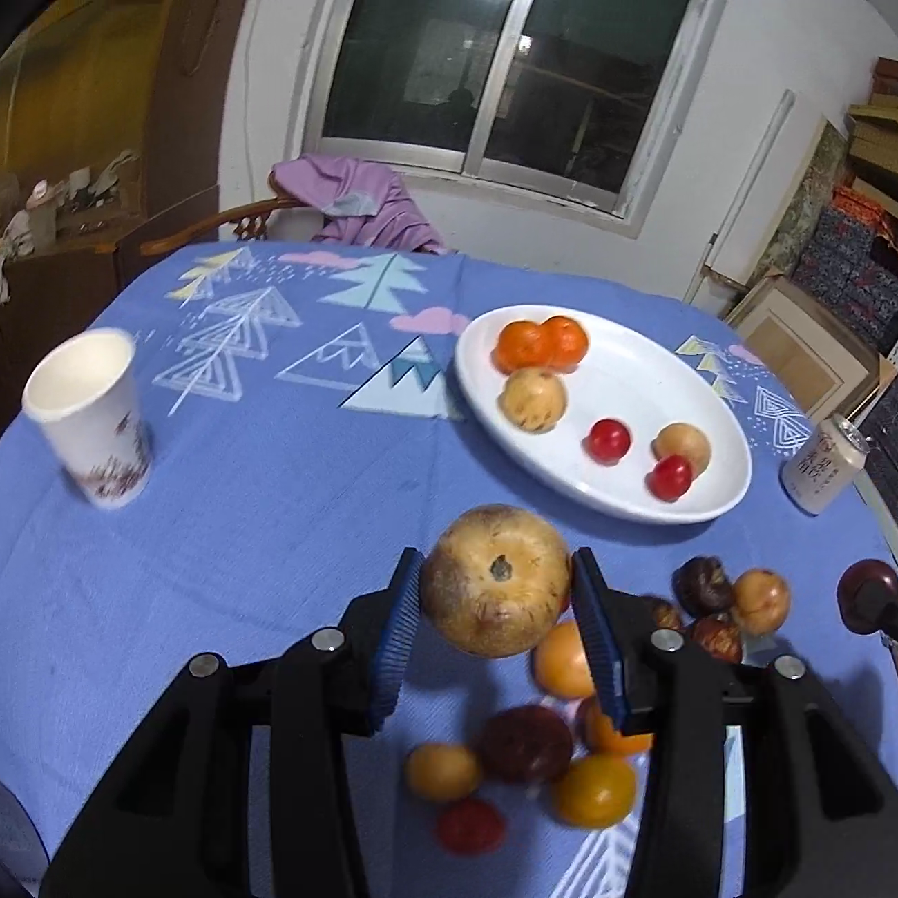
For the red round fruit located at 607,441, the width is 0.030 metres.
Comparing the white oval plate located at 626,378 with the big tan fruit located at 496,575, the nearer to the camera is the big tan fruit.
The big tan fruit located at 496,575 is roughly 0.038 metres across.
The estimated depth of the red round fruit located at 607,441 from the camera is 0.284 metres.
